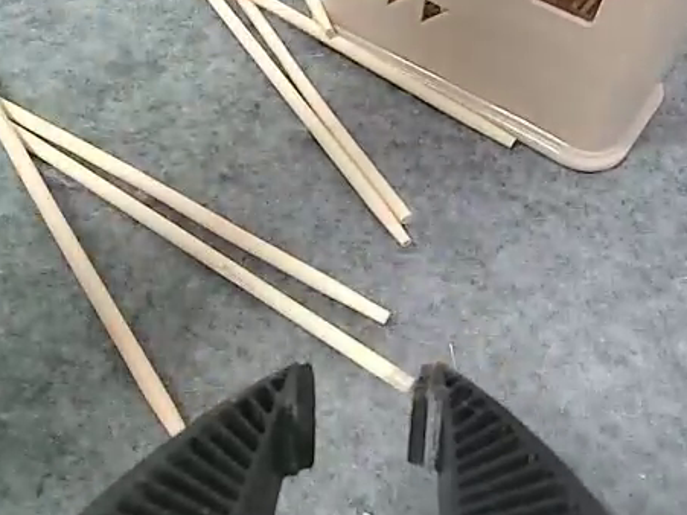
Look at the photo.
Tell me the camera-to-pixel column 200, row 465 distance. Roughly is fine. Its depth is about 10 centimeters.
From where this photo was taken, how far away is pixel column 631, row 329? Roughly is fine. Somewhere near 22 centimeters.
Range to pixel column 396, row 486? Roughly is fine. 18 centimeters or so.
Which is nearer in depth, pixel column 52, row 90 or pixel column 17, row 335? It's pixel column 17, row 335.
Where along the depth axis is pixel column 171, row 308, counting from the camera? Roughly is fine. Maybe 21 centimeters.
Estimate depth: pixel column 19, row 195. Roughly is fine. It's about 23 centimeters away.
